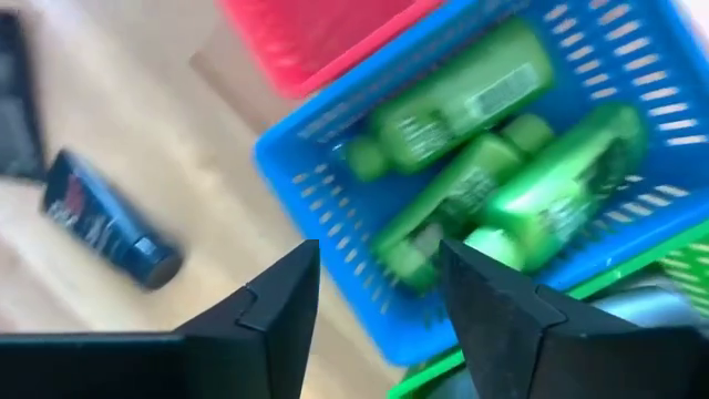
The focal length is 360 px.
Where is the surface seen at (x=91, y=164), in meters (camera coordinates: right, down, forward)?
(-0.163, -0.021, 0.222)

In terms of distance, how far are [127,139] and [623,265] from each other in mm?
257

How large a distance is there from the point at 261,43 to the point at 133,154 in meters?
0.129

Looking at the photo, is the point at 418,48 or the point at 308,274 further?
the point at 418,48

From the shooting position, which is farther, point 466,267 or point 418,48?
point 418,48

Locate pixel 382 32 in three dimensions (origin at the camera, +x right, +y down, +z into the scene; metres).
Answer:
(0.010, -0.061, 0.133)

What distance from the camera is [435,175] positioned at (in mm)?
189

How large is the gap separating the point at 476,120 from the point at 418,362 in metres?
0.107

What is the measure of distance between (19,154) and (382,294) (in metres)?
0.238

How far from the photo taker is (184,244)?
222mm

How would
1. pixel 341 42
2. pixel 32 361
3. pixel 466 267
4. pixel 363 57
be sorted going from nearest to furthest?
pixel 32 361
pixel 466 267
pixel 363 57
pixel 341 42

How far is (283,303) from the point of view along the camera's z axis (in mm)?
68

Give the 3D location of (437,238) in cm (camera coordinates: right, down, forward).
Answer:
(3.9, 1.9, 17.0)

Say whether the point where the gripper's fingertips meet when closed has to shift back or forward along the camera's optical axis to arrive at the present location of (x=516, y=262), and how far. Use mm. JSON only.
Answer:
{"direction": "forward", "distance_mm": 26}

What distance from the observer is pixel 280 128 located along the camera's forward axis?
0.143 metres

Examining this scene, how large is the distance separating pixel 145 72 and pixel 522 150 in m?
0.208

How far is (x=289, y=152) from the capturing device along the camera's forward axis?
0.530ft

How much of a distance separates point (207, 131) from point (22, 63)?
0.116 m

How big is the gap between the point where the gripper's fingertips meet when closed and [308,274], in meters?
0.033

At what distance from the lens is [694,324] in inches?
4.67

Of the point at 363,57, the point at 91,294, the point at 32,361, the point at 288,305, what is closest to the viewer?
the point at 32,361

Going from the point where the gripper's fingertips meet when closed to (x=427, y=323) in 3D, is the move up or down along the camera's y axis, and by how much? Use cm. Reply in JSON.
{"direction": "down", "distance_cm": 3.7}

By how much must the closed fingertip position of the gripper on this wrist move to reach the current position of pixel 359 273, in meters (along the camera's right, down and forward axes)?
(-0.008, 0.015, 0.053)

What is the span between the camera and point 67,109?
21.8 centimetres

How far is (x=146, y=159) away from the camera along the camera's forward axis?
216mm

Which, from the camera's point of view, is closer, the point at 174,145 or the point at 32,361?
the point at 32,361

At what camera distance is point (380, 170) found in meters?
0.175
